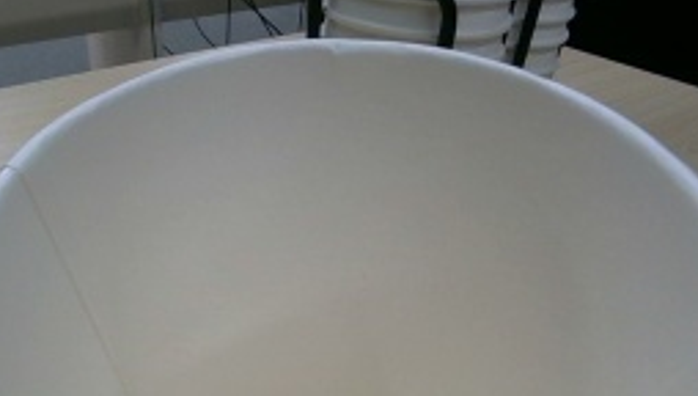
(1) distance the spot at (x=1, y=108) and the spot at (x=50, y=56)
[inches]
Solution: 55in
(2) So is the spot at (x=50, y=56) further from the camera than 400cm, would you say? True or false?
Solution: false
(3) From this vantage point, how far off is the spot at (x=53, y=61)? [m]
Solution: 1.64m
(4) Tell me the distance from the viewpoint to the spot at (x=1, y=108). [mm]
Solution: 400mm
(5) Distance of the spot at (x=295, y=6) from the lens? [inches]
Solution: 75in
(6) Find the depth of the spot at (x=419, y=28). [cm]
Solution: 25cm
